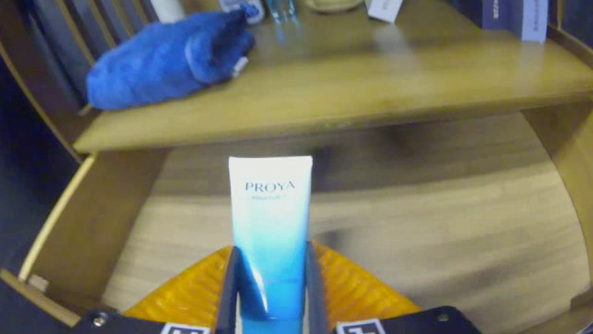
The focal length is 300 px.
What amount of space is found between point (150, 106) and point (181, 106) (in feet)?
0.136

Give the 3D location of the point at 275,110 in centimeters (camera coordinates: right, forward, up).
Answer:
(-1.5, 22.3, 4.9)

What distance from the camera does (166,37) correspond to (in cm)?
24.5

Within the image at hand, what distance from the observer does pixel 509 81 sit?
0.624ft

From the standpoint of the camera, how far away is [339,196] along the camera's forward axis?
30.1cm

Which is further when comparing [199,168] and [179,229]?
[199,168]

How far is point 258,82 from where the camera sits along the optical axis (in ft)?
0.864

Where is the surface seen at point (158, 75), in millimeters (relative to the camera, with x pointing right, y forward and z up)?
(-124, 237, 93)

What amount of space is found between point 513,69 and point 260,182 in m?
0.240

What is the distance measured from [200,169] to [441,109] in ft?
0.948

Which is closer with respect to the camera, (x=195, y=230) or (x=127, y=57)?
(x=127, y=57)

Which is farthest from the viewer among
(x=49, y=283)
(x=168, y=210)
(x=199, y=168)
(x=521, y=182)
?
(x=199, y=168)

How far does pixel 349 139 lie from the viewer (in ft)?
1.144

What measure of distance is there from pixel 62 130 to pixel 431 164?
0.392m

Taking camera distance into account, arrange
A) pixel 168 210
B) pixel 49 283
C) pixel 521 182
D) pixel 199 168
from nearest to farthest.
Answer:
pixel 49 283 < pixel 521 182 < pixel 168 210 < pixel 199 168

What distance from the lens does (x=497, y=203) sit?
24.3cm

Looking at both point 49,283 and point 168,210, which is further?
point 168,210

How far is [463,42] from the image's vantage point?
0.245 meters

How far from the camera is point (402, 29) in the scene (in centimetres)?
29.1

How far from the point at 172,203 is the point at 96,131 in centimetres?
13.2

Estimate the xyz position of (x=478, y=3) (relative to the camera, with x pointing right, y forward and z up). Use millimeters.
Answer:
(206, 233, 194)

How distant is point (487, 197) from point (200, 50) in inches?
12.30

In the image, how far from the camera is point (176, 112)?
0.254 m
